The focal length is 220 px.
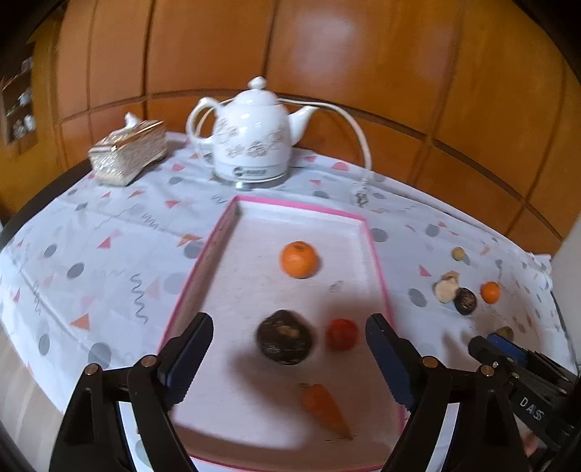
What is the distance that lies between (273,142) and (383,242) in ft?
0.781

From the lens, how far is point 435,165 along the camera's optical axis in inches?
16.24

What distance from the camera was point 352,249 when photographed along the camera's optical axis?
29.4 cm

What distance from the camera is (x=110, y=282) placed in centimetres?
20.1

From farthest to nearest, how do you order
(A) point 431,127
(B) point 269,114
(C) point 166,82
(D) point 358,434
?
(C) point 166,82, (A) point 431,127, (B) point 269,114, (D) point 358,434

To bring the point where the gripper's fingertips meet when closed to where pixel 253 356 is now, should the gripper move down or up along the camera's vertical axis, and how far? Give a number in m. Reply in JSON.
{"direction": "down", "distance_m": 0.053}

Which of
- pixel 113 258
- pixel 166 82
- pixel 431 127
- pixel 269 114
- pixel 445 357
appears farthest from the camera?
pixel 166 82

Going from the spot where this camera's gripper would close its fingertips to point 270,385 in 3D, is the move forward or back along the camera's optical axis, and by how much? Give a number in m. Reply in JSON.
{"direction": "forward", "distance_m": 0.027}

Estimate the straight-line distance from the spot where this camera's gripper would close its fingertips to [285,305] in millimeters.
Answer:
89

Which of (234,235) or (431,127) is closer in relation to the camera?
(234,235)

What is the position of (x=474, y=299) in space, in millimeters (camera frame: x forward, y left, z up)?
(240, -275, -69)

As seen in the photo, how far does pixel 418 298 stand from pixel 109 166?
589 mm

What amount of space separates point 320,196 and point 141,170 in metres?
0.400

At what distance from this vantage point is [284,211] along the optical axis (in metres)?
0.312

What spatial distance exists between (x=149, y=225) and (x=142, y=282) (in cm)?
10.7

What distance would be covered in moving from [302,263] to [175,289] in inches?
5.41

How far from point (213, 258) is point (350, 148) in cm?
38.8

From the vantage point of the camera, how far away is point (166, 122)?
0.493 meters

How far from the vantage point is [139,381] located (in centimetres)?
5.4

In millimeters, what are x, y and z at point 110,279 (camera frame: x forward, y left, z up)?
(204, 215, -31)

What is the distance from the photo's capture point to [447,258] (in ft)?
1.101

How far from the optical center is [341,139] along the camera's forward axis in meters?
0.441

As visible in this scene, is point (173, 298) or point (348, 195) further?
point (348, 195)

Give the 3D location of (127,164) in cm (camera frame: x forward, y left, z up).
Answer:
(34.0, 32.7, 17.9)

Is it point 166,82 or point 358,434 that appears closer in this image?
point 358,434

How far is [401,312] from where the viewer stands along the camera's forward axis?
9.05 inches

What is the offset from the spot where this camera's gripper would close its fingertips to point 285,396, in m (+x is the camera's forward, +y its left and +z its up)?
(0.022, 0.003, -0.080)
